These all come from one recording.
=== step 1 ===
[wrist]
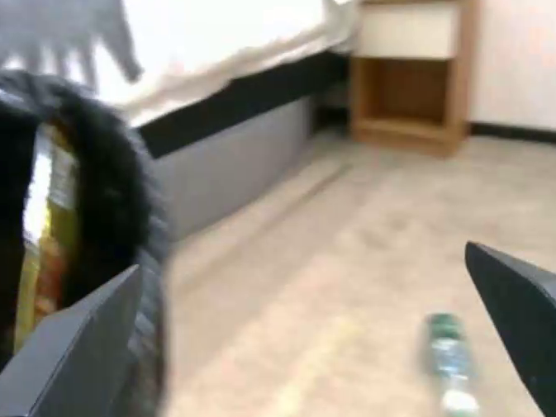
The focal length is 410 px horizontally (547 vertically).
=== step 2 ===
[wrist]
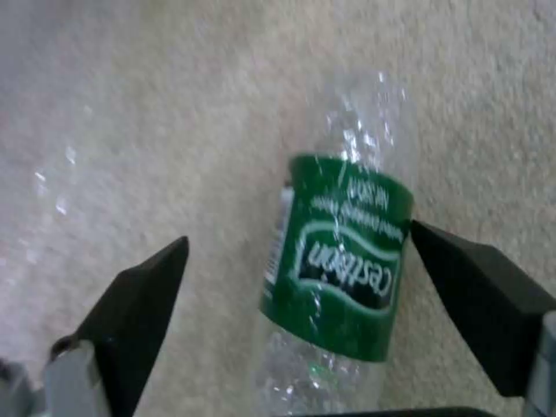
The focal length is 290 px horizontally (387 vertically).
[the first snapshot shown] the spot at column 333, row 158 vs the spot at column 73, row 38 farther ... spot at column 333, row 158
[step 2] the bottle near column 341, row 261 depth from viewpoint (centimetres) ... 10.8
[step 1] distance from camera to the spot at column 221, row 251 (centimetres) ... 104.3
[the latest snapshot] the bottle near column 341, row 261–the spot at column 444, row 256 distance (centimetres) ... 3.8
